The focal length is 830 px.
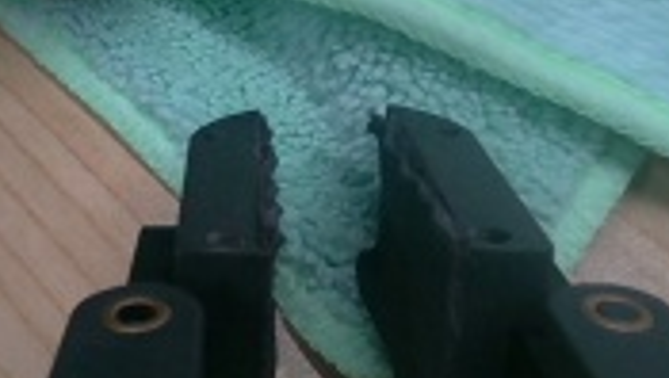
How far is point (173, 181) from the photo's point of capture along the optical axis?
11.0 centimetres

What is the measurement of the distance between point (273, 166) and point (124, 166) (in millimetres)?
31

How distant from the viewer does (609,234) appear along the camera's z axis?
10.4 cm

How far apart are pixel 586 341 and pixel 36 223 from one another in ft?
0.261

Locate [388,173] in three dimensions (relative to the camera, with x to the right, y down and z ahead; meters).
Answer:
(0.005, -0.002, 0.089)

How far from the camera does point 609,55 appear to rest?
103mm

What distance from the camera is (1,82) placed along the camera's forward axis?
126mm

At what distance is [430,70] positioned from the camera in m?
0.103

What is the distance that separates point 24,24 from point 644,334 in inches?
4.03

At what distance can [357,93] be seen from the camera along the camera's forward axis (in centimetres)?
10.3

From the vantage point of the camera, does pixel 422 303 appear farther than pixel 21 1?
No

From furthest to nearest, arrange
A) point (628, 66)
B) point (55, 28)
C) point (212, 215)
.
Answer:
point (55, 28) → point (628, 66) → point (212, 215)

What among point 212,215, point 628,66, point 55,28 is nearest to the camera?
point 212,215

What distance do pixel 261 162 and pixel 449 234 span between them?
2.4cm

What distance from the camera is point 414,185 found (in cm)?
8.1

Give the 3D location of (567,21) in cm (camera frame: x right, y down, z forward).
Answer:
(2.8, -2.1, 10.4)

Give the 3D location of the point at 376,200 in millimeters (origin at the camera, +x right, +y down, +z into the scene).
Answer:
(5, 1, 99)

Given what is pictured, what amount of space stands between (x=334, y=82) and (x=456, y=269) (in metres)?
0.040

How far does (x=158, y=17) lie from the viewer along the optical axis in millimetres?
114

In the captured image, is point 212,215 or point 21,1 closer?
point 212,215

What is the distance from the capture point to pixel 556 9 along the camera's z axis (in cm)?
10.4

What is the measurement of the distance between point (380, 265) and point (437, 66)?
0.090 ft
